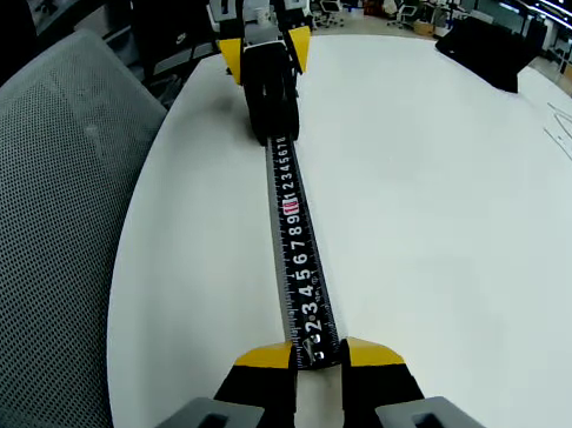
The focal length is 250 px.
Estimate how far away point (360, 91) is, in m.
0.281
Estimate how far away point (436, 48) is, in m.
0.445
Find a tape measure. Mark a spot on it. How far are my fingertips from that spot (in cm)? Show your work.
Where the fingertips would meet: pixel (318, 339), depth ≈ 12.5 cm
Tape measure: pixel (306, 303), depth ≈ 13.1 cm
Ahead = object depth - fingertip depth = 13.1 - 12.5 = 0.6 cm
Right of the fingertips ≈ -0.7 cm
Down from the fingertips ≈ -1.9 cm
Distance = sqrt(ahead^2 + right^2 + down^2) = sqrt(0.6^2 + (-0.7)^2 + (-1.9)^2) = 2.1 cm
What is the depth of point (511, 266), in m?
0.141
